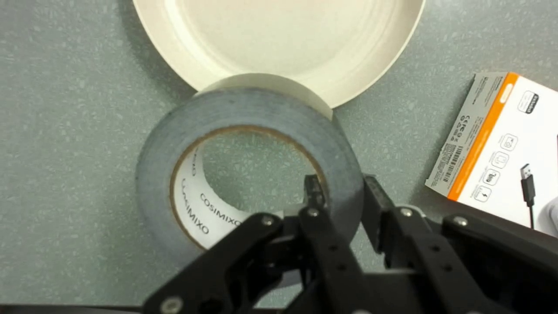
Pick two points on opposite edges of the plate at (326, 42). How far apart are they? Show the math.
Real size ≈ 20.7 cm
Opposite edges: (160, 53), (400, 53)
Size in pixels = 400 − 160 = 240 px
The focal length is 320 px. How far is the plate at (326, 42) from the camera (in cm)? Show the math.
Distance = focal length × real size ÷ size in pixels = 320 × 20.7 ÷ 240 = 27.6 cm
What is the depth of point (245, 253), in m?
0.10
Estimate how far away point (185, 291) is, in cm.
8.6
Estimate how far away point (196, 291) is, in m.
0.09
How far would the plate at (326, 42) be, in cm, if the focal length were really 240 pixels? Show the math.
Distance = focal length × real size ÷ size in pixels = 240 × 20.7 ÷ 240 = 20.7 cm
